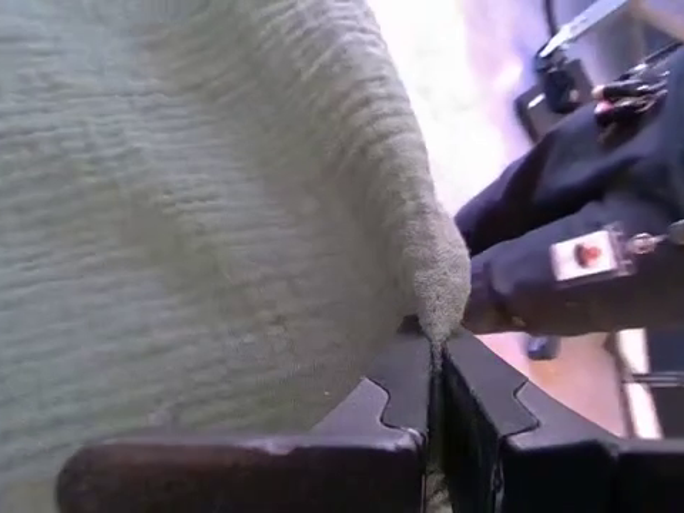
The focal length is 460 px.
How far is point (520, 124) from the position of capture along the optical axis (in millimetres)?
1668

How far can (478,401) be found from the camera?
0.06 m

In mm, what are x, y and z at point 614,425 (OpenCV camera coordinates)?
(1026, 635, 1647)

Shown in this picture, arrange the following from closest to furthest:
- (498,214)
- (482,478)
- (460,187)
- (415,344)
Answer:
(482,478) → (415,344) → (498,214) → (460,187)

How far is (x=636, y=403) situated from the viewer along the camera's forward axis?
1701 mm

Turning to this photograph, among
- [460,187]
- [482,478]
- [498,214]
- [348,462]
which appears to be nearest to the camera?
[348,462]

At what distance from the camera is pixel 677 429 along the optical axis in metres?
1.59

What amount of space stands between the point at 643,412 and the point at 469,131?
1.26 meters

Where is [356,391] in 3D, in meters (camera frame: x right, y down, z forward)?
(0.002, 0.020, 0.069)

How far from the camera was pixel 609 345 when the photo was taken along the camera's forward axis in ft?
5.71

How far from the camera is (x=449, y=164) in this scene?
4.700ft

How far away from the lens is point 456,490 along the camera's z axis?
77 mm

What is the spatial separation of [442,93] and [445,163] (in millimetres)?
252

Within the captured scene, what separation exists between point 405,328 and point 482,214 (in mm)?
846

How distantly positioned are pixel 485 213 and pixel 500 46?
1.14 meters

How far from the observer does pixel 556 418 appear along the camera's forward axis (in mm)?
59

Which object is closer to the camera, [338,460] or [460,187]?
[338,460]

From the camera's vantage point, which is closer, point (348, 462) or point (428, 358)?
point (348, 462)

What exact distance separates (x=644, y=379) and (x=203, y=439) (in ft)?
6.86

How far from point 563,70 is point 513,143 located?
1.426 feet

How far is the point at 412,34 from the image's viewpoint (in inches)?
58.35

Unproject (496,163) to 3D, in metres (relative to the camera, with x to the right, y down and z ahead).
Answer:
(0.531, -0.320, 1.549)

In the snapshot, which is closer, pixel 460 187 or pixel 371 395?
pixel 371 395
